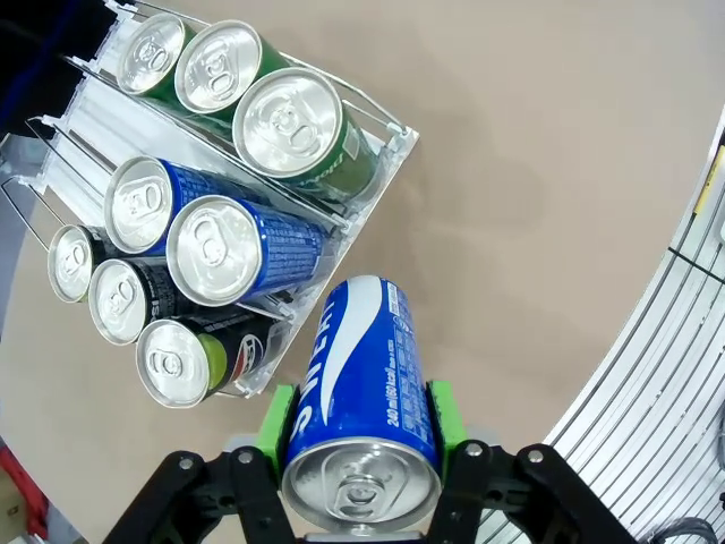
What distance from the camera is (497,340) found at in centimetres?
30.1

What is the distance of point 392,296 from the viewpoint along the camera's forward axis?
19.2 cm

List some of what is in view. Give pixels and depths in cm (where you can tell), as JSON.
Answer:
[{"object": "dispenser", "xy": [380, 170]}, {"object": "blue can", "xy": [360, 397], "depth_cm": 11.9}, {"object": "desk", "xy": [544, 170], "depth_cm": 28.6}]

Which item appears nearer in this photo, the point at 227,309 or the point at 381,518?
the point at 381,518

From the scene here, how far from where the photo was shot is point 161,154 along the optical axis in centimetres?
33.6

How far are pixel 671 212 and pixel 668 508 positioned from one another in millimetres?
447

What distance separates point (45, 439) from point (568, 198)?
677 millimetres

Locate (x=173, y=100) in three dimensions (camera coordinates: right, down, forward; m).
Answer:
(-0.110, -0.101, 0.203)

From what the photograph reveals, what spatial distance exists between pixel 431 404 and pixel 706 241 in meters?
0.466

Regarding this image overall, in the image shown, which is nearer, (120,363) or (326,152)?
(326,152)

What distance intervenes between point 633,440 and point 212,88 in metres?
0.557

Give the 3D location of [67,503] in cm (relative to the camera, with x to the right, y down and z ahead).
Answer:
(-43.6, 33.7, 41.3)

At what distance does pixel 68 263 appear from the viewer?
0.727 ft

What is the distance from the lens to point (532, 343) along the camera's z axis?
0.296 metres

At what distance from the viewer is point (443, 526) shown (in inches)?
3.01

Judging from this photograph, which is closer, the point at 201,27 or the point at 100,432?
the point at 201,27

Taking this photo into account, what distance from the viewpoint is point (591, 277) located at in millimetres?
284

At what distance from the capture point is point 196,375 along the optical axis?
207 mm
